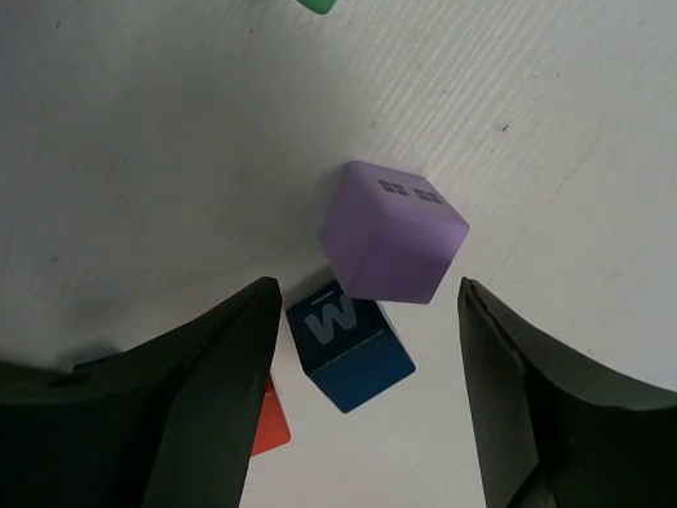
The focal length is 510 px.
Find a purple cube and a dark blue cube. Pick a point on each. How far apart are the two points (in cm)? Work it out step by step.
Purple cube: pixel (393, 234), depth ≈ 13.3 cm
Dark blue cube: pixel (353, 354), depth ≈ 15.5 cm
Offset across the image ≈ 3.9 cm
Depth offset = 15.5 - 13.3 = 2.2 cm
Total distance = sqrt(offset across the image^2 + depth offset^2) = sqrt(3.9^2 + 2.2^2) = 4.5 cm
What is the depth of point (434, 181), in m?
0.169
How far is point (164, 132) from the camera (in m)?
0.127
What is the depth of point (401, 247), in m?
0.136
